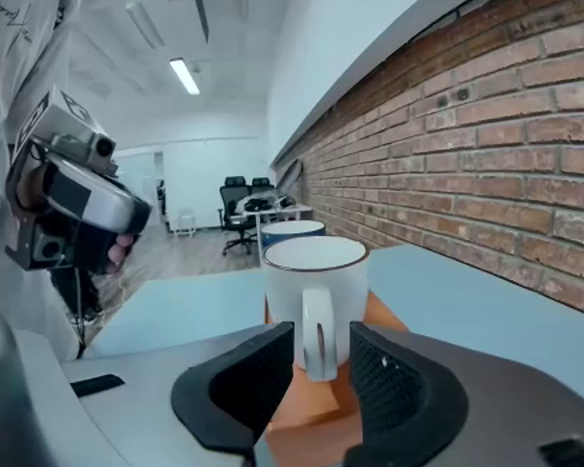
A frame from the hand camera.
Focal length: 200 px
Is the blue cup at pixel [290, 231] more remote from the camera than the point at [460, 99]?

no

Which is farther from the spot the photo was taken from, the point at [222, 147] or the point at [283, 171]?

the point at [222, 147]

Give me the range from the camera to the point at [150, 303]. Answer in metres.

0.38 m

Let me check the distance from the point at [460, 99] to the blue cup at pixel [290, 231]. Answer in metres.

0.54 m

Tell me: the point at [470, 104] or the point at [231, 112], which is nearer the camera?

the point at [470, 104]

